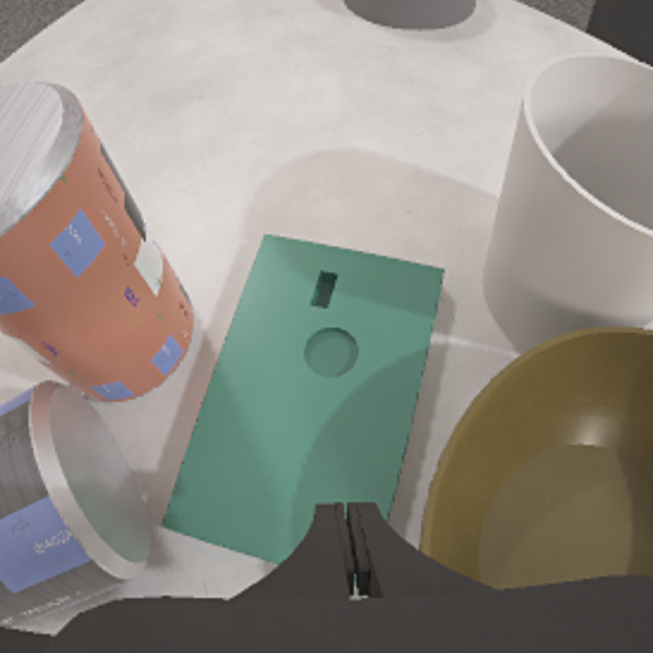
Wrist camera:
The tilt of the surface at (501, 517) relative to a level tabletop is 1°.
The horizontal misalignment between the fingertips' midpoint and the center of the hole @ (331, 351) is 69 millimetres.
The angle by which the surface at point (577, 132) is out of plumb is 2°.
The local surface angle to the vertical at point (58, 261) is 0°.
